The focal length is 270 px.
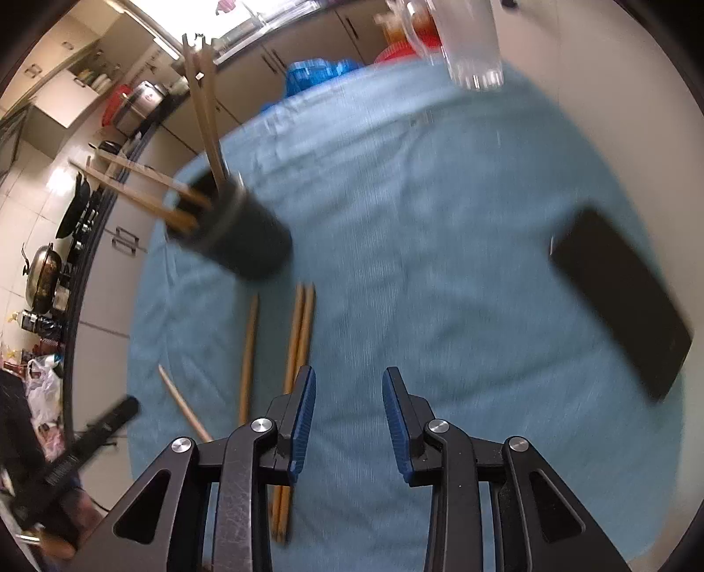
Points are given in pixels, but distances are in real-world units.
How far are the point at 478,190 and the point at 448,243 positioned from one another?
6.1 cm

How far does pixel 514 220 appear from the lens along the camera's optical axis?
179 mm

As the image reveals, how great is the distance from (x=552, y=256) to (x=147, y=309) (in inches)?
20.49

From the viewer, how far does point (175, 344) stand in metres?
0.29

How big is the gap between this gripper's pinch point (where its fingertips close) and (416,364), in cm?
7.1

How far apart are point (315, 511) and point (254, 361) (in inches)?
5.74

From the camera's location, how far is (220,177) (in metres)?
0.18

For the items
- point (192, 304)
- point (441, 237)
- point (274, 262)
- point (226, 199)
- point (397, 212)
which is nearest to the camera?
point (226, 199)

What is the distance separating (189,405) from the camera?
256 mm

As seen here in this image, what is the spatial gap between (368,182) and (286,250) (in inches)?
4.10

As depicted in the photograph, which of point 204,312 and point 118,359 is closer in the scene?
point 204,312

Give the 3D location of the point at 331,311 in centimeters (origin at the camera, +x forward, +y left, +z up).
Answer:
(22.0, 1.3, -0.6)

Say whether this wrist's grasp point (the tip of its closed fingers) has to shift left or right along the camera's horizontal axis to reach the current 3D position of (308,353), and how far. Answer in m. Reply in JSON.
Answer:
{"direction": "left", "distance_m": 0.033}

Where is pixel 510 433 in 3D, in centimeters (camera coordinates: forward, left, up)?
(14.0, -10.8, -8.5)

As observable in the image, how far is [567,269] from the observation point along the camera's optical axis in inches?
5.80

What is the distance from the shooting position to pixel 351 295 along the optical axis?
218 mm

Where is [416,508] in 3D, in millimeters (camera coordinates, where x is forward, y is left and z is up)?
(146, -49, -144)

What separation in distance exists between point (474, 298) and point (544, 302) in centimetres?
5.5

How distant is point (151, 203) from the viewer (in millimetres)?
180

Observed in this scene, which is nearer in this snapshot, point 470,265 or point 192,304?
point 470,265

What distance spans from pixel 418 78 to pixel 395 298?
33.5cm

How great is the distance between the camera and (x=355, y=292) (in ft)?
0.71

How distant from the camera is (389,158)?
246 mm

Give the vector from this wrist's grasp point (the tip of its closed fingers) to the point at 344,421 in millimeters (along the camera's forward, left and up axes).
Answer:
(59, 3, -51)

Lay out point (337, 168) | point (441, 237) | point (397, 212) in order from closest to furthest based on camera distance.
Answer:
point (441, 237) < point (397, 212) < point (337, 168)

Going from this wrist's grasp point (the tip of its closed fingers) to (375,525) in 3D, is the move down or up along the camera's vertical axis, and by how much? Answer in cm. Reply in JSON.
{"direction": "down", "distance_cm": 12.9}

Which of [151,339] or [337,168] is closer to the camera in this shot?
[337,168]
